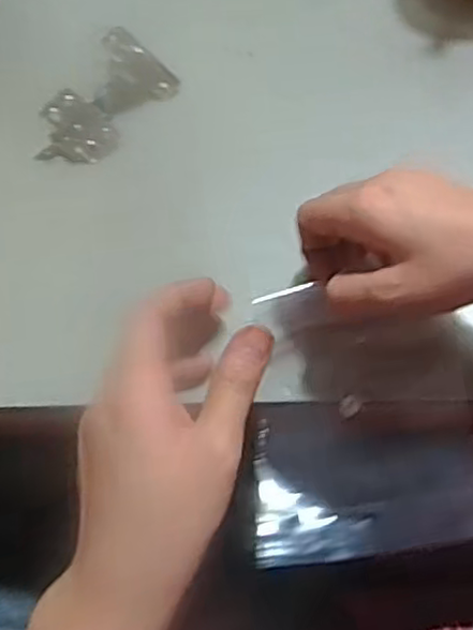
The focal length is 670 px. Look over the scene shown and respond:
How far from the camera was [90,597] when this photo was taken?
30.5 centimetres

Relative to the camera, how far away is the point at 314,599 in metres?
0.545

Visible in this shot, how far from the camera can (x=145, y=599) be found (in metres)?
0.296

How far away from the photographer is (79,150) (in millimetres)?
482

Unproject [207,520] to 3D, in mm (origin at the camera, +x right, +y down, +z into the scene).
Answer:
(-8, 81, 304)

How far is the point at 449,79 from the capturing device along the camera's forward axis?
0.479 m

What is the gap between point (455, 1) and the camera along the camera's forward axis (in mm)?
513

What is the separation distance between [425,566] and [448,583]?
0.80 inches

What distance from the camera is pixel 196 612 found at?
1.853ft

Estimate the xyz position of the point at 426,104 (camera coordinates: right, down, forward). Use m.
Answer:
(0.145, -0.161, 0.476)

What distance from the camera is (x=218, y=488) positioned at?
30.7cm

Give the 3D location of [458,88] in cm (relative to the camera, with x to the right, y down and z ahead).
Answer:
(17.1, -17.5, 47.5)

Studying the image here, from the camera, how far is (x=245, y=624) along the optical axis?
55.6 centimetres
